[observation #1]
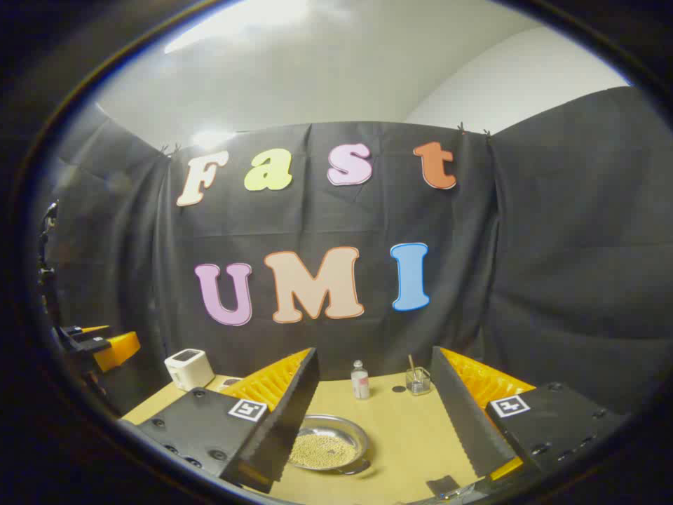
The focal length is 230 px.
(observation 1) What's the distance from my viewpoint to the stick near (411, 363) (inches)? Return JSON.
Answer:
{"result_in": 28.9}
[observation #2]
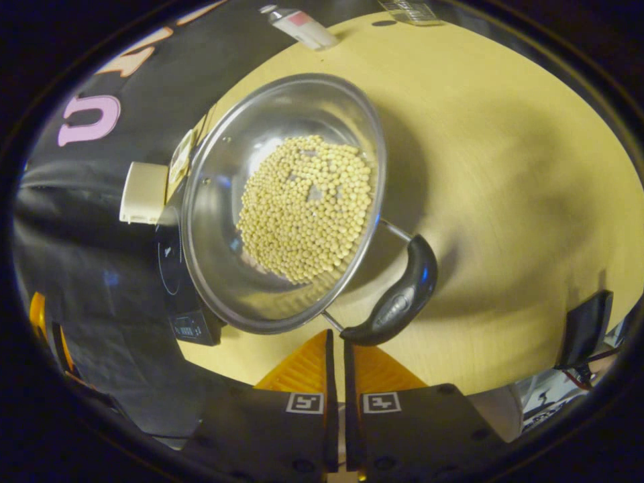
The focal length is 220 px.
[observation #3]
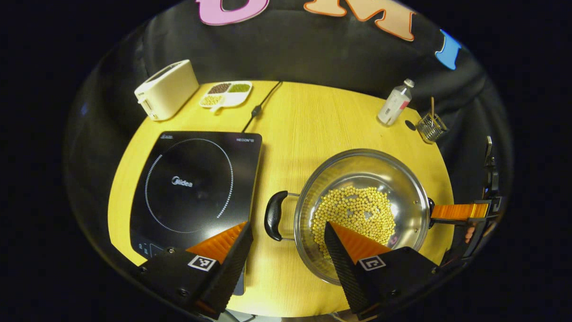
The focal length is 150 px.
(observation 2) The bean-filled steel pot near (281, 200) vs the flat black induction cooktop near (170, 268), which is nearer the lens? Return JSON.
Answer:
{"result": "bean-filled steel pot"}
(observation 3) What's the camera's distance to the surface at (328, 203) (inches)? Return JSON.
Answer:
{"result_in": 9.6}
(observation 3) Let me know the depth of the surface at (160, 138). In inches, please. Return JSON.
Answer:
{"result_in": 10.5}
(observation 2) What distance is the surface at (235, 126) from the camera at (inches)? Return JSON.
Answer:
{"result_in": 8.6}
